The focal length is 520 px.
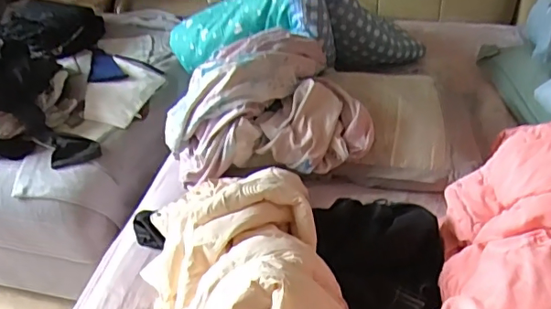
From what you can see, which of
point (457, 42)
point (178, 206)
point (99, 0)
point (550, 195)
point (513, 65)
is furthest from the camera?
point (99, 0)

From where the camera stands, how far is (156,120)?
1.491 m

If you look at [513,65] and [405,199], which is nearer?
[405,199]

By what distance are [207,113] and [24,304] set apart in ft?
2.678

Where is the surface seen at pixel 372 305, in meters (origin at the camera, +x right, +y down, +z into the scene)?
(0.157, 0.247, 0.848)

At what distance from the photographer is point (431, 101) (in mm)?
1174

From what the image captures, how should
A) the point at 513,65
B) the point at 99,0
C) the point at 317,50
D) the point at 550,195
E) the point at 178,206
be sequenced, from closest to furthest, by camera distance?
the point at 550,195 → the point at 178,206 → the point at 317,50 → the point at 513,65 → the point at 99,0

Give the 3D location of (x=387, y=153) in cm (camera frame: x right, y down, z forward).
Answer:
(24.4, -0.3, 113.5)

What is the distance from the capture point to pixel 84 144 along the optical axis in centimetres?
132.8

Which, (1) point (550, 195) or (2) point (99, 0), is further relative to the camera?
(2) point (99, 0)

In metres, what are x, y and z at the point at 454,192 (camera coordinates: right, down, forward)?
(0.338, 0.072, 0.983)

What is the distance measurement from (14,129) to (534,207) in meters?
1.205

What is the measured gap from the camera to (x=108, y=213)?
1.292 meters

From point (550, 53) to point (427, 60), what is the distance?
336mm

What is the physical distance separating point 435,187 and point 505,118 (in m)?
0.350

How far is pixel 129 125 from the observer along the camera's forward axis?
1430 mm

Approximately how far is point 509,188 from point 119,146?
0.961 meters

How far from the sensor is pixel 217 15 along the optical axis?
1407mm

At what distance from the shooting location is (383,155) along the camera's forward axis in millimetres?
1138

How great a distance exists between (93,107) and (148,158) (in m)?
0.213

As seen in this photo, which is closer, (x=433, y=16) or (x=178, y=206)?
(x=178, y=206)

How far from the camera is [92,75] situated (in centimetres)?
152.3

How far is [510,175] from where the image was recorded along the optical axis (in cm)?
87.3
